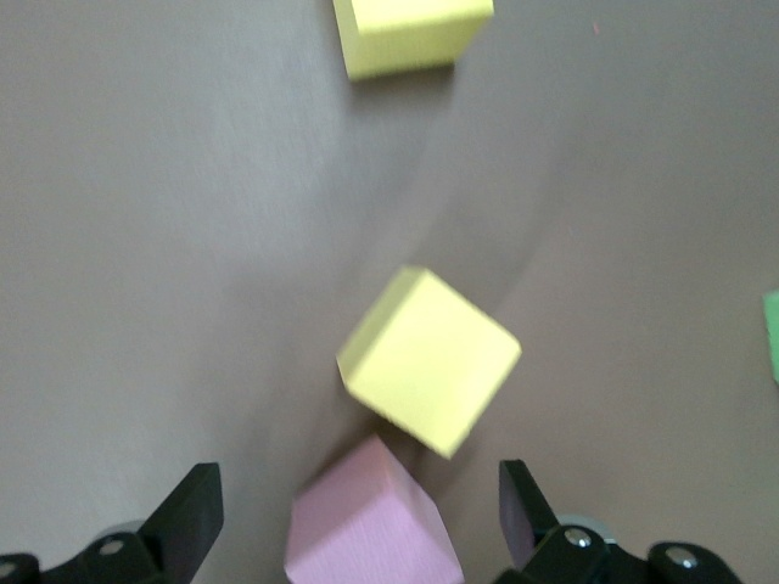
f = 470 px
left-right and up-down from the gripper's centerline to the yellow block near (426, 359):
Right by 1 in / up by 1 in.
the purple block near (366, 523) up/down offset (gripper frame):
Down by 2 in.
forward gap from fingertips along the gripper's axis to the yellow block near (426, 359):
2 in.
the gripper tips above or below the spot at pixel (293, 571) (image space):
Above.
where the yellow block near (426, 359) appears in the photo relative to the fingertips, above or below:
Above.
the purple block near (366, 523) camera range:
8 in.
